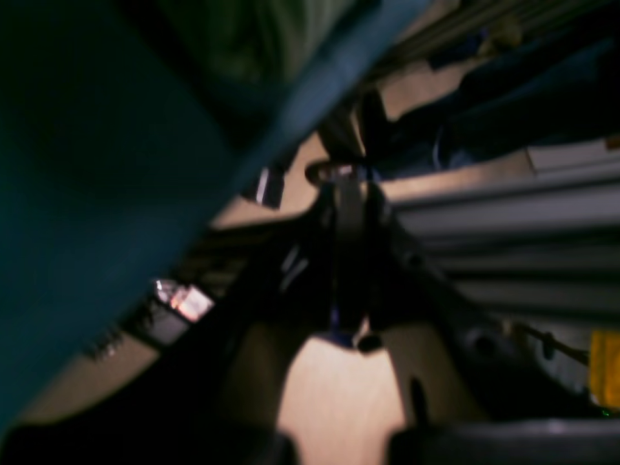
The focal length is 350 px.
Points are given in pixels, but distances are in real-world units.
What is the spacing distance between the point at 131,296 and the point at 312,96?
127mm

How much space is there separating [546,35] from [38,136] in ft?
3.168

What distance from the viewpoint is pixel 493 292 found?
15.6 centimetres

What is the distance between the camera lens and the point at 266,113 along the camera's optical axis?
173 mm

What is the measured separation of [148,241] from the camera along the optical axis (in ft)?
0.468

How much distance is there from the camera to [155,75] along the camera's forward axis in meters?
0.145

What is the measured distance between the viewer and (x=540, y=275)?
138mm

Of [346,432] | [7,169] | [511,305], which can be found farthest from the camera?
[346,432]

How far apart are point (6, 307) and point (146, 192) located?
2.16 inches

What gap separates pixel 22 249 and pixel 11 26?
70 millimetres

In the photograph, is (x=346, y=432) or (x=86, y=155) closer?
(x=86, y=155)

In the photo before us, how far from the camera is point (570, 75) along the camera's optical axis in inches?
26.58

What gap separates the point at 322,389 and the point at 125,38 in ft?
3.704

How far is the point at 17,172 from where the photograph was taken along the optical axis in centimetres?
12.1

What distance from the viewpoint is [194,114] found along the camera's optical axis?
15.3cm

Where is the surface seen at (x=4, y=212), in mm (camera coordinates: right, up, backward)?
(-94, 6, -119)

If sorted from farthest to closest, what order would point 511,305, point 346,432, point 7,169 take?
point 346,432 > point 511,305 > point 7,169

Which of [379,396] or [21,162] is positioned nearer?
[21,162]

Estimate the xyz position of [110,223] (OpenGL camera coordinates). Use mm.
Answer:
(-71, 3, -136)

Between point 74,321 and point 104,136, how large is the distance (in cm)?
6.6

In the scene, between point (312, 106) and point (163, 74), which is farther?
point (312, 106)

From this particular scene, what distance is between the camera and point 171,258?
14.8 cm

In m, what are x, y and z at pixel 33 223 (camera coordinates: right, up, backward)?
(-0.088, 0.003, -0.123)
